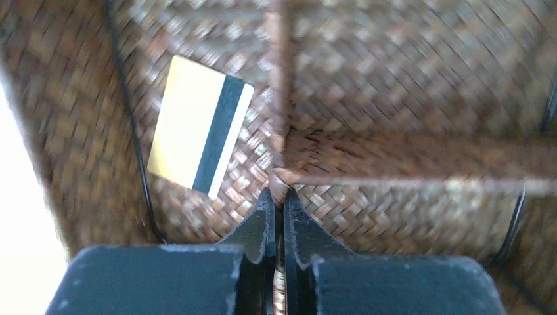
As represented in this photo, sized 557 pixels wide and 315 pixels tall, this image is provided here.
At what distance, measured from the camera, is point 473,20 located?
15.4 centimetres

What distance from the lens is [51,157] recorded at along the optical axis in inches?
5.14

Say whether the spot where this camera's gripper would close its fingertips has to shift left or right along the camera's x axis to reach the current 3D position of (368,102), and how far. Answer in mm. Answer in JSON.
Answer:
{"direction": "right", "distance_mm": 52}

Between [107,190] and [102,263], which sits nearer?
[102,263]

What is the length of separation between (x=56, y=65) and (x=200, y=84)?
0.234 ft

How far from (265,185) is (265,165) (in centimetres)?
1.5

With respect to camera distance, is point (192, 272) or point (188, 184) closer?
point (192, 272)

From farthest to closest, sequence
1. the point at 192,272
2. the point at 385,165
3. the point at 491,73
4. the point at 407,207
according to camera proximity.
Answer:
the point at 407,207, the point at 491,73, the point at 385,165, the point at 192,272

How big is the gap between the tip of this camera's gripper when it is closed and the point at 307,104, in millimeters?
59

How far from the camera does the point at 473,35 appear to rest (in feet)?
0.511

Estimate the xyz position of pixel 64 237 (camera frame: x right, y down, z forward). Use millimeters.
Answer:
(-106, 37, 135)

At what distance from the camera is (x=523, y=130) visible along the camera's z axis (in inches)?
6.65

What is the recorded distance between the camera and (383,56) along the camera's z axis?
16.3cm

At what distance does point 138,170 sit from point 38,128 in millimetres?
74

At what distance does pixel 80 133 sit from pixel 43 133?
0.021m

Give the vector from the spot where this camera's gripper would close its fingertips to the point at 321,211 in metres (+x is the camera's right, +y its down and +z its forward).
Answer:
(0.027, 0.018, 0.045)

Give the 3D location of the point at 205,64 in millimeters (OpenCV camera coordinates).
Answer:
(-47, -59, 173)

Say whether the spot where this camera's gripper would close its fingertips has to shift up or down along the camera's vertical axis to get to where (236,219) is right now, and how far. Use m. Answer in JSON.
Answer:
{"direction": "down", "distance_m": 0.025}

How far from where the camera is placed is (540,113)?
0.542 feet

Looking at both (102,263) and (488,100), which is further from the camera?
(488,100)

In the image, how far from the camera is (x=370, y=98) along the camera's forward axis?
171mm

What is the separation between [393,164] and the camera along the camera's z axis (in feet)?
0.453

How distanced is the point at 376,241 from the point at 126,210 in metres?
0.170

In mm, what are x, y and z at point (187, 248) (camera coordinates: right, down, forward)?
(-12, 11, 35)

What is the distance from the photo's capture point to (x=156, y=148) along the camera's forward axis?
0.192 metres

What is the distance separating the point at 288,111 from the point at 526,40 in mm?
137

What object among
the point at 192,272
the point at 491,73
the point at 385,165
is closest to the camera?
the point at 192,272
